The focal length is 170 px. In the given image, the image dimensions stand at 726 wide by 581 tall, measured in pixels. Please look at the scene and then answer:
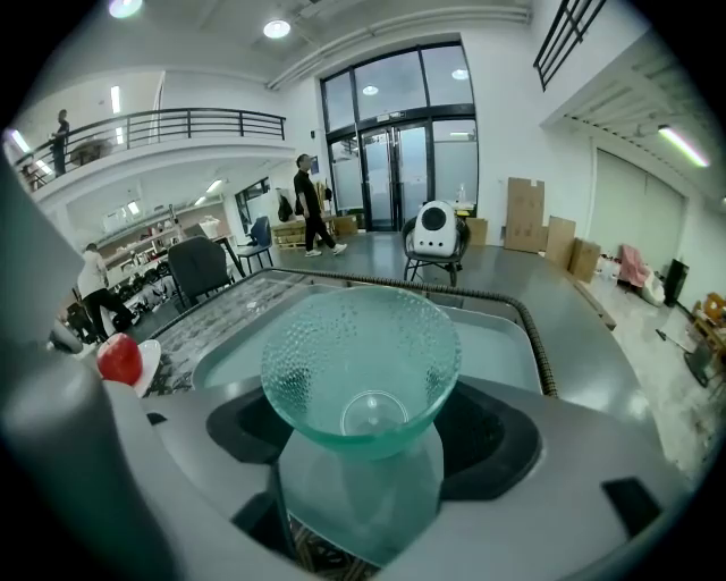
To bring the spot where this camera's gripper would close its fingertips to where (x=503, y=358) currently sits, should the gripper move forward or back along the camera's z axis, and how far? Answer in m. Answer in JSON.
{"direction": "forward", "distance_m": 0.035}

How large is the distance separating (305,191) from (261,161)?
295.1 cm

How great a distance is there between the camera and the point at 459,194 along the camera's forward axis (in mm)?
1406

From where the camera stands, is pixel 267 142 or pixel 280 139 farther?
pixel 280 139

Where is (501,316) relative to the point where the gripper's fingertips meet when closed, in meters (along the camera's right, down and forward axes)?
(0.198, -0.015, 0.092)

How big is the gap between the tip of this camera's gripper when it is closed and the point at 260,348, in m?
0.16

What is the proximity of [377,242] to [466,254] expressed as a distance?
5.519 feet

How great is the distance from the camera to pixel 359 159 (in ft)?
11.61

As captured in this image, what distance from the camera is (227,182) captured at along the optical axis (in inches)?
159.96

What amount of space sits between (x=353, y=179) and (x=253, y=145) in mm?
2541

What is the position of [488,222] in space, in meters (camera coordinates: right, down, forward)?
(2.369, -1.257, 2.732)

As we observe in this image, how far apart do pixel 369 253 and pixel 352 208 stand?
2161 mm

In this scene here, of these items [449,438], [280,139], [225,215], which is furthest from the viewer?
[225,215]

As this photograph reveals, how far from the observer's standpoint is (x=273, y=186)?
14.708 feet

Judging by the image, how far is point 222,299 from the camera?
34.0 cm

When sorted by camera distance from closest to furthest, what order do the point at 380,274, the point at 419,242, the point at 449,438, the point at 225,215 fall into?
the point at 449,438
the point at 419,242
the point at 380,274
the point at 225,215

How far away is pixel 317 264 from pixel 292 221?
169.7 centimetres

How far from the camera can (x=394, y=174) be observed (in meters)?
3.40

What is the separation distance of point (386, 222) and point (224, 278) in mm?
3678

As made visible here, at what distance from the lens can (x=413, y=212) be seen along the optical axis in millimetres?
3610

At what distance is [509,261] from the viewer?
2.03m

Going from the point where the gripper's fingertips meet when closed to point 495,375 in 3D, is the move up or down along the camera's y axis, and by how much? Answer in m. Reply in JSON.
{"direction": "down", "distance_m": 0.029}

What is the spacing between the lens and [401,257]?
2.50 m

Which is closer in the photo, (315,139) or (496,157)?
(496,157)

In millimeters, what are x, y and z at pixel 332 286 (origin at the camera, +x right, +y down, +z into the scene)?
(-55, -4, 302)

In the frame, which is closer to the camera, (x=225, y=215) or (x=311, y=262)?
(x=311, y=262)

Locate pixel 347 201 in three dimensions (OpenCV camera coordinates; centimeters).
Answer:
(-42.9, -230.6, 421.6)
